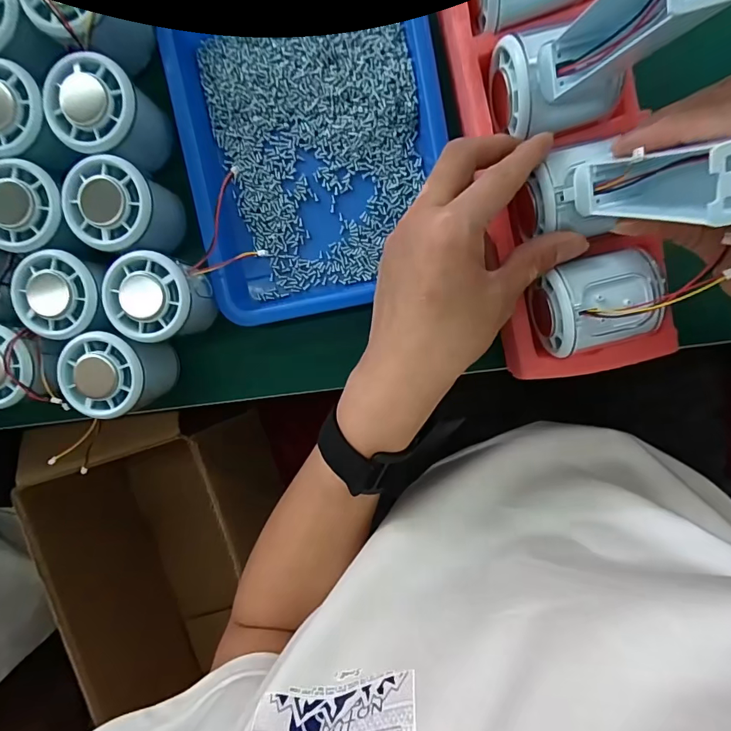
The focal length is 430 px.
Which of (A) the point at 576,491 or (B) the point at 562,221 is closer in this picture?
(B) the point at 562,221

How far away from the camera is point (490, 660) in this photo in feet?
0.583

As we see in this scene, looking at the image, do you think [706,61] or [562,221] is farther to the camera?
[706,61]

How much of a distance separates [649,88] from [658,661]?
40.3cm

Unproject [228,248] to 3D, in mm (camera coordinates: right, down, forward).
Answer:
(-99, -84, 312)

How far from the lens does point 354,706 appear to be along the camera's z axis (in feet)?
0.584

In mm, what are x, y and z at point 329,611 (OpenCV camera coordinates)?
(-19, 128, 225)

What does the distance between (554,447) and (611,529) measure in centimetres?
7.8

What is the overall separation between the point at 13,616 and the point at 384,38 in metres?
0.740

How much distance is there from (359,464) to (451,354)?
82 millimetres

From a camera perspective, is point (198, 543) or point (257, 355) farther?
point (198, 543)

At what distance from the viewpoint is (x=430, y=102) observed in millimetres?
277

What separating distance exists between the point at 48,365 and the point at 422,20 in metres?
0.330

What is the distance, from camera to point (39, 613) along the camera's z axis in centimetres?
56.8

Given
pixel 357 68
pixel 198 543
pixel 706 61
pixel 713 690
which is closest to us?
pixel 713 690

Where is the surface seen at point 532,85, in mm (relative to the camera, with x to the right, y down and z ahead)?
(89, -149, 230)

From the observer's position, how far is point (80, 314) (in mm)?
282

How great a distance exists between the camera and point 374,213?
12.10 inches

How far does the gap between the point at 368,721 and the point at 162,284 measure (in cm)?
25.1

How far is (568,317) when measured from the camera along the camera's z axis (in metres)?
0.241

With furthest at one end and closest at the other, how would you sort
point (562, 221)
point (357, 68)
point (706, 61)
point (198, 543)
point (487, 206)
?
point (198, 543), point (706, 61), point (357, 68), point (562, 221), point (487, 206)

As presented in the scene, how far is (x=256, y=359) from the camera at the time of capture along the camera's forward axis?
1.241 ft

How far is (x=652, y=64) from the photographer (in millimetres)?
341
